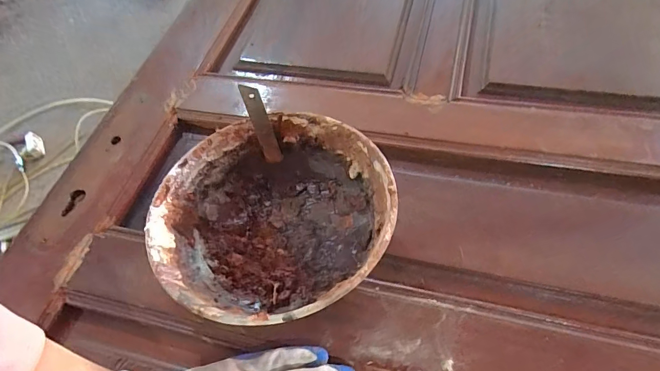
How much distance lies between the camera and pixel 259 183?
42.1cm

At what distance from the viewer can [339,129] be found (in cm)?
38.5

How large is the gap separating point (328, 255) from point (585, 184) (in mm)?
270

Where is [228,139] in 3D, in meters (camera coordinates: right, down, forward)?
(-0.103, -0.047, 0.404)

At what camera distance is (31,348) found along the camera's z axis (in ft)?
0.832

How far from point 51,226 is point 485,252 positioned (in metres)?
0.465

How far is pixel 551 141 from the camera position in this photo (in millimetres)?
426

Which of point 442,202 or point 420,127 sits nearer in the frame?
point 442,202

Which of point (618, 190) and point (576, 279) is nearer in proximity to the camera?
point (576, 279)

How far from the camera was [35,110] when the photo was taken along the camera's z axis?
1708mm

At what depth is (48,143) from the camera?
5.181 ft

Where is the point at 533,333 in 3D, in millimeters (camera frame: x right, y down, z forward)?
(169, 123, 331)

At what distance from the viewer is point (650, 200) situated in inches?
15.28

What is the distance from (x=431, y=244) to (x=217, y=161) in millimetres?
231

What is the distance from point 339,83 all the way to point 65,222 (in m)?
0.366

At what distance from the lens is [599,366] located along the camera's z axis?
311 millimetres

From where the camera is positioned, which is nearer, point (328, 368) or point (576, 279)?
point (328, 368)

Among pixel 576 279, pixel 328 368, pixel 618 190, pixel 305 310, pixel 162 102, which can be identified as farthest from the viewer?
pixel 162 102

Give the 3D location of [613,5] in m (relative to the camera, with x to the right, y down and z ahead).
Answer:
(0.391, -0.247, 0.549)

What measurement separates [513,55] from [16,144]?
6.068 ft

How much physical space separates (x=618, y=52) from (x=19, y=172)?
6.181 ft

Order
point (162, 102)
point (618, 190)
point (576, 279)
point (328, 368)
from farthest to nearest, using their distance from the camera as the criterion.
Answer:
point (162, 102), point (618, 190), point (576, 279), point (328, 368)

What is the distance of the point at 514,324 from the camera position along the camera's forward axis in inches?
13.25
